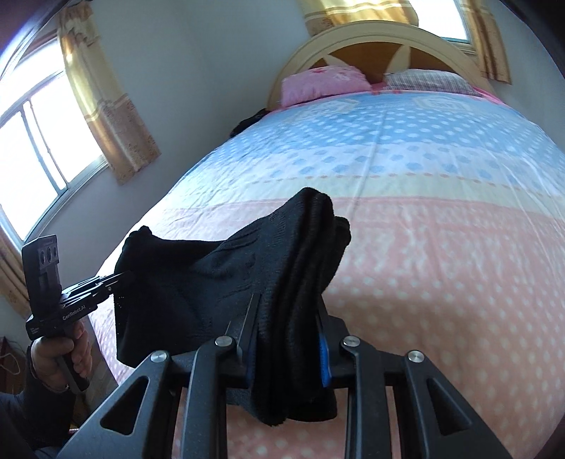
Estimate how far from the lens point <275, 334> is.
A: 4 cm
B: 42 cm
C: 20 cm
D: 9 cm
D
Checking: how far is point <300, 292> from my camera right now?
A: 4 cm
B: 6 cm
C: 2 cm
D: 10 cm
D
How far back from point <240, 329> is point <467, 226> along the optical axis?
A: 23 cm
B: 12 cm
B
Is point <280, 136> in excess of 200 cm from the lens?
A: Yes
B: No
B
